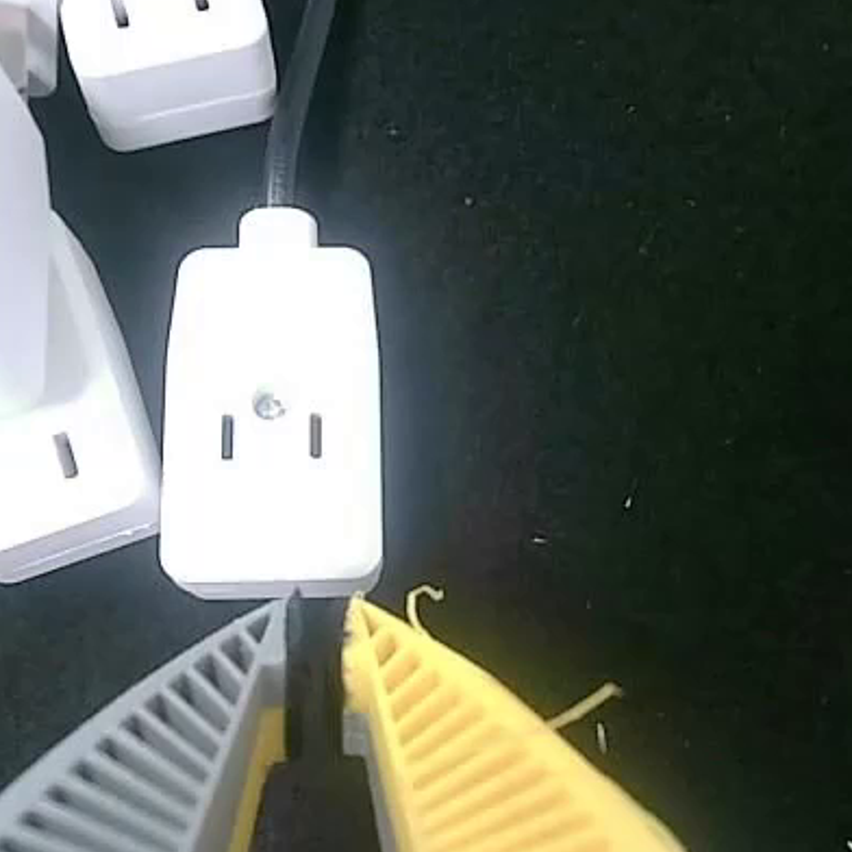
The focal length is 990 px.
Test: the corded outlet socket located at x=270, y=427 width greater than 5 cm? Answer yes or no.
No.
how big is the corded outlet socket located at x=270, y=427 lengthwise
Approximately 6.0 cm.
